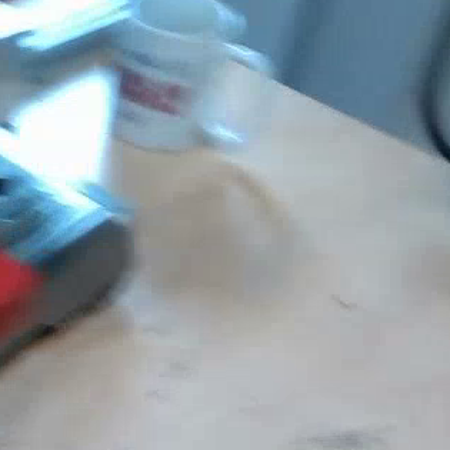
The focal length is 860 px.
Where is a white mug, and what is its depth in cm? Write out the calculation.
Pixel: (175, 47)
Opposite edges: (116, 116), (229, 10)
Span in pixels = sqrt((229 - 116)^2 + (116 - 10)^2) = 155 px
Real span: about 11.4 cm
Distance from the camera = focal length * real span / span in pixels = 860 * 11.4 / 155 = 63.3 cm
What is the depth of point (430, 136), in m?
1.328
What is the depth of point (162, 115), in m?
0.627
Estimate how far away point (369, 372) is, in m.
0.492
